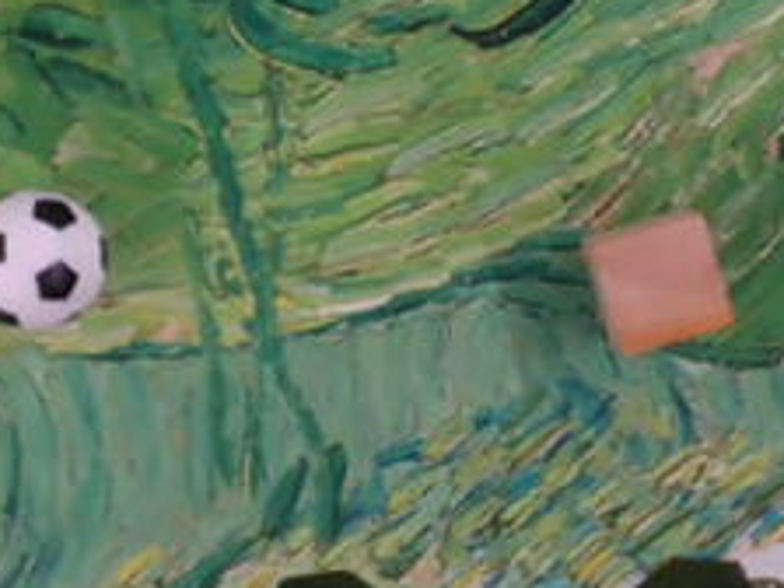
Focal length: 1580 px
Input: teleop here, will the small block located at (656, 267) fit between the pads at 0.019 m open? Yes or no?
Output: No
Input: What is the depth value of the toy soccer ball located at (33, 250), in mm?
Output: The toy soccer ball located at (33, 250) sits about 387 mm away.
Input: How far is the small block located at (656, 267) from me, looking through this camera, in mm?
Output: Approximately 404 mm.
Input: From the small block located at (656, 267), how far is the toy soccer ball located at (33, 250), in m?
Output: 0.155 m or so.
